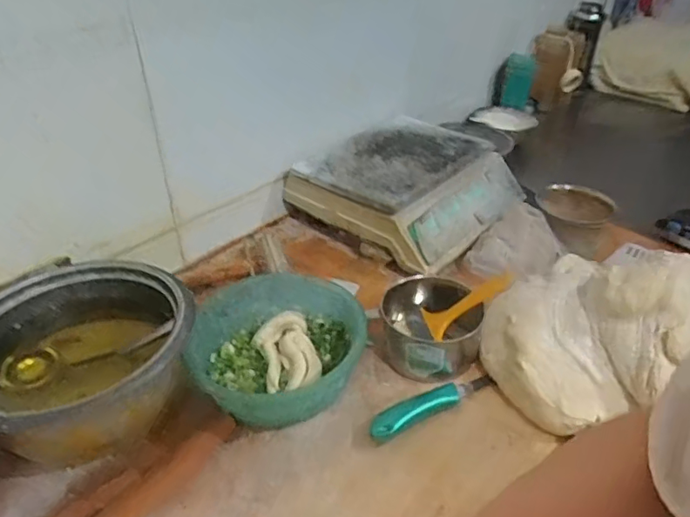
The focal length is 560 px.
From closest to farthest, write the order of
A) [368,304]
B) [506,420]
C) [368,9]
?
[506,420] → [368,304] → [368,9]

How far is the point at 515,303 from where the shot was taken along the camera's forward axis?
75.6cm

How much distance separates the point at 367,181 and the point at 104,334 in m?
0.444

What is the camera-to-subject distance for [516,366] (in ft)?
2.196

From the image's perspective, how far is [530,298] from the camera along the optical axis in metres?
0.770

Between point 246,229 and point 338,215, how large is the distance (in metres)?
0.200

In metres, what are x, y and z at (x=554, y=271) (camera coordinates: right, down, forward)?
(0.334, 0.020, 0.863)

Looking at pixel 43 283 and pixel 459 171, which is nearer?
pixel 43 283

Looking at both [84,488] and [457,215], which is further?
[457,215]

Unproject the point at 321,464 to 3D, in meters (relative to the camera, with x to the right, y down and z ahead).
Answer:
(-0.026, 0.235, 0.638)

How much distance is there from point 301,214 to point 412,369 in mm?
407

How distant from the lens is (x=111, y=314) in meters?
0.765

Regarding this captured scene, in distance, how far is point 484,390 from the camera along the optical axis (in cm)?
70.2

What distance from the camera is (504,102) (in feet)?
4.377

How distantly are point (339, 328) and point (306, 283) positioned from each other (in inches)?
3.07

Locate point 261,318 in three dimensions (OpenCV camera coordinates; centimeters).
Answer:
(-11.7, 8.6, 79.6)

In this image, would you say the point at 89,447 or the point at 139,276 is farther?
the point at 139,276

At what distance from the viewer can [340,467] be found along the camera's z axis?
63.6 centimetres

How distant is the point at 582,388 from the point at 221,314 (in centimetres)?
47.0

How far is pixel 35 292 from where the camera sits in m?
0.718

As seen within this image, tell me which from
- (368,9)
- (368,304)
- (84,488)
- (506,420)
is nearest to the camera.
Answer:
(84,488)

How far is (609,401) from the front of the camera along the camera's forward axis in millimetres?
634

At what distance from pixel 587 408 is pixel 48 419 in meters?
0.579
